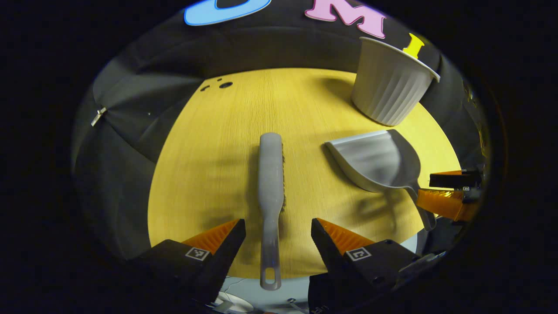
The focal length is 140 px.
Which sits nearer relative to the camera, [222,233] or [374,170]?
[222,233]

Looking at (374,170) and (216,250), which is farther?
(374,170)

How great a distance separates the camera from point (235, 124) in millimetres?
325

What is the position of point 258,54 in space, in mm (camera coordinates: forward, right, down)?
(430, -87, -510)

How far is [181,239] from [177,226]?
0.030 metres

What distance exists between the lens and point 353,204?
0.684ft

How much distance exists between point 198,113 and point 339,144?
0.415 metres

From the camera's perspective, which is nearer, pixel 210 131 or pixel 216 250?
pixel 216 250

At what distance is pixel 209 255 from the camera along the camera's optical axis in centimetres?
6.0

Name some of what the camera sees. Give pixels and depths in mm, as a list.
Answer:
- small broom (270, 174): 175 mm
- desk (209, 174): 253 mm

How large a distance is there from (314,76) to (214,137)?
0.485 metres

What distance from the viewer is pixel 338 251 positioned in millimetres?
72

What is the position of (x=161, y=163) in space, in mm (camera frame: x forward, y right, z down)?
(266, -302, 13)

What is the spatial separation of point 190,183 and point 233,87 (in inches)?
16.25

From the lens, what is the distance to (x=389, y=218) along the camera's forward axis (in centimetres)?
18.1

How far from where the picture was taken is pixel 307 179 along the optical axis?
241mm

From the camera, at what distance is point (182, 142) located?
30.2 centimetres

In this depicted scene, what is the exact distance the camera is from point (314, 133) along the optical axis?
0.299m
